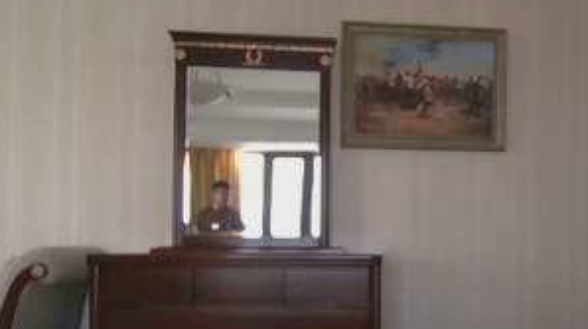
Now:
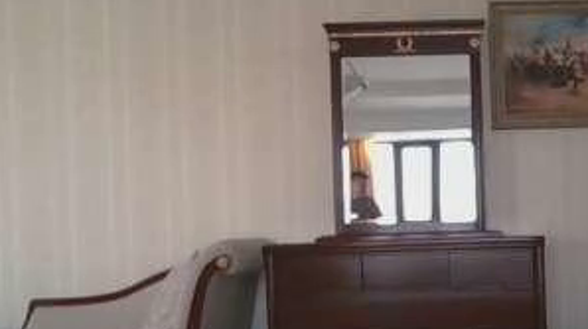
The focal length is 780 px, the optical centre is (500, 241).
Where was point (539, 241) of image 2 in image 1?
[376, 260]
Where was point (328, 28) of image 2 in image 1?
[174, 35]
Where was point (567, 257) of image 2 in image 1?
[408, 276]
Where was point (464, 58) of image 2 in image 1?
[314, 75]
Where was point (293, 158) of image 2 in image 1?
[130, 166]
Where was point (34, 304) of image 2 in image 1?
out of view
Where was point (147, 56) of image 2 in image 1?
out of view
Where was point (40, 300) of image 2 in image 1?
out of view
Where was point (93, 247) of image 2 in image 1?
out of view
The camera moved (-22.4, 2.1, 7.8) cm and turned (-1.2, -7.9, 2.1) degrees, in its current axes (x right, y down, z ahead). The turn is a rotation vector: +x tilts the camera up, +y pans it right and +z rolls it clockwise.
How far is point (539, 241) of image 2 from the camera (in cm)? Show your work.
In image 1: (376, 260)
Lens distortion: small
Without the rotation = (376, 260) rotated by (1.2, 7.9, -2.1) degrees = (485, 246)
Disparity in x = 485 - 539 = -54 px
Pixels from centre = 485 - 500 = -15 px
Depth = (focal length * move right - pixels from centre * move ahead) / disparity = (780 * (-22.4) - (-15) * 7.8) / (-54) = (-17472 - (-117)) / (-54) = -17355 / (-54) = 321.4 cm
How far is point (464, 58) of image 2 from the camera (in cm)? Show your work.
In image 1: (314, 75)
Lens distortion: small
Without the rotation = (314, 75) rotated by (1.2, 7.9, -2.1) degrees = (418, 67)
Disparity in x = 418 - 464 = -46 px
Pixels from centre = 418 - 500 = -82 px
Depth = (focal length * move right - pixels from centre * move ahead) / disparity = (780 * (-22.4) - (-82) * 7.8) / (-46) = (-17472 - (-639.6)) / (-46) = -16832.4 / (-46) = 365.9 cm
